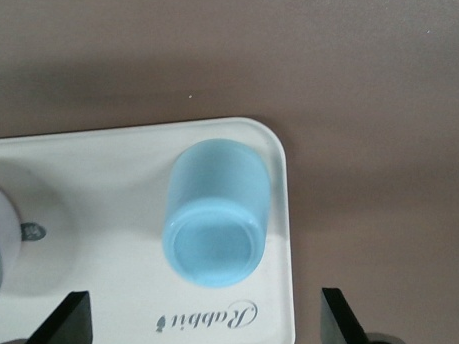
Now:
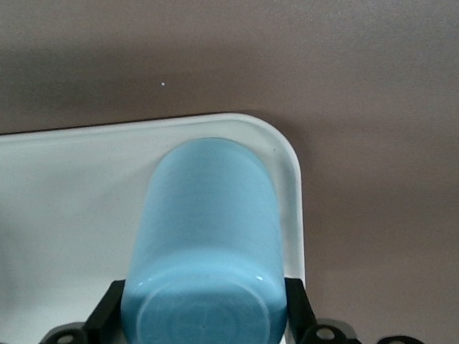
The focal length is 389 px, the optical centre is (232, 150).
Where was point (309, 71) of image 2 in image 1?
[290, 88]
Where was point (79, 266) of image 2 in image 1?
[126, 227]
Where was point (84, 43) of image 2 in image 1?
[134, 69]
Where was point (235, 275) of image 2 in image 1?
[237, 217]
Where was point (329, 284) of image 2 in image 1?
[308, 242]
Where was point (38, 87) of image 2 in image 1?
[102, 99]
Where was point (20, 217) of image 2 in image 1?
[85, 191]
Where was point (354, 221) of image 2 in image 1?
[325, 195]
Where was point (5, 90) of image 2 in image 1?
[79, 101]
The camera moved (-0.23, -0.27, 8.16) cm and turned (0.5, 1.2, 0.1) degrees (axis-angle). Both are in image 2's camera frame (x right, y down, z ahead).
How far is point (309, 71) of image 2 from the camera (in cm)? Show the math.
In image 1: (290, 88)
Lens distortion: small
Corrected for the turn = (290, 88) rotated by (-0.5, -1.2, -0.1) degrees = (282, 92)
Parallax in x = 282 - 309 = -27 px
Pixels from centre = 282 - 232 = 50 px
Depth = (focal length * move right - pixels from centre * move ahead) / parallax = (389 * (-0.23) - 50 * 8.16) / (-27) = (-89.47 - 408) / (-27) = -497.47 / (-27) = 18.4 cm
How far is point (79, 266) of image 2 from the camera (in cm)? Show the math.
In image 1: (126, 227)
Lens distortion: small
Corrected for the turn = (126, 227) rotated by (-0.5, -1.2, -0.1) degrees = (117, 231)
Parallax in x = 117 - 79 = 38 px
Pixels from centre = 117 - 232 = -115 px
Depth = (focal length * move right - pixels from centre * move ahead) / parallax = (389 * (-0.23) - (-115) * 8.16) / 38 = (-89.47 - (-938.4)) / 38 = 848.93 / 38 = 22.3 cm
